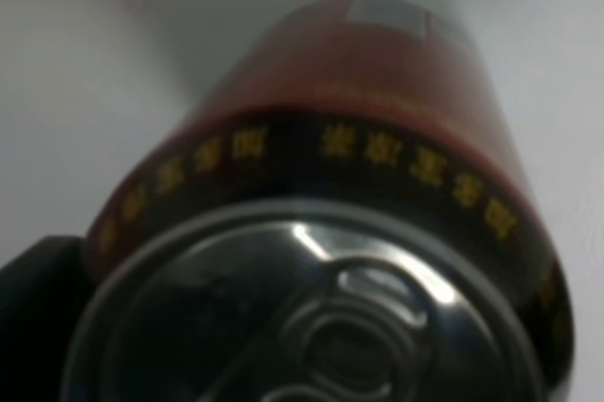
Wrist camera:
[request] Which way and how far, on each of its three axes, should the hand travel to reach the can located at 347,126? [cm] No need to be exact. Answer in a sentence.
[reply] Expressed in the hand's own frame, the displacement to the can located at 347,126 is 1 centimeter left, 4 centimeters up and 2 centimeters back.
